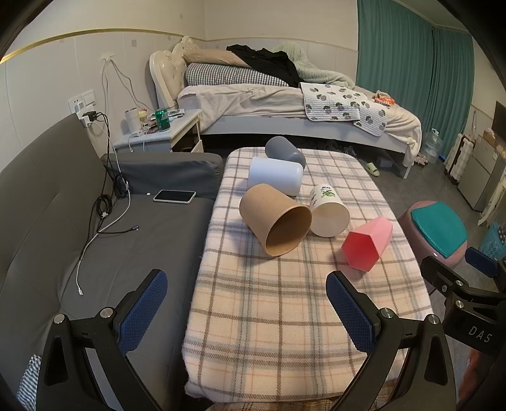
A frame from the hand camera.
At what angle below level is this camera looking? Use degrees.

41

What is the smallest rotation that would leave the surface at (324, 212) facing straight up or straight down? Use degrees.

80

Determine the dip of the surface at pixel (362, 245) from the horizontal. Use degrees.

82

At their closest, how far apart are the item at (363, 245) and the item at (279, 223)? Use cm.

6.0

